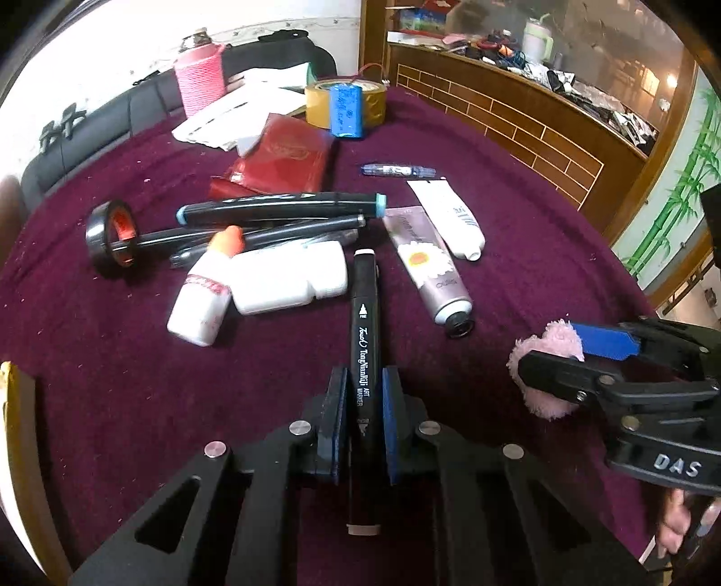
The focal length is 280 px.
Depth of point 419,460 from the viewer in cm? 6.7 cm.
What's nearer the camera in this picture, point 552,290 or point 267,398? Point 267,398.
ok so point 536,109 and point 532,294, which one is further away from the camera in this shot Point 536,109.
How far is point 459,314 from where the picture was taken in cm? 13.7 cm.
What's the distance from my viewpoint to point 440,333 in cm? 14.7 cm.
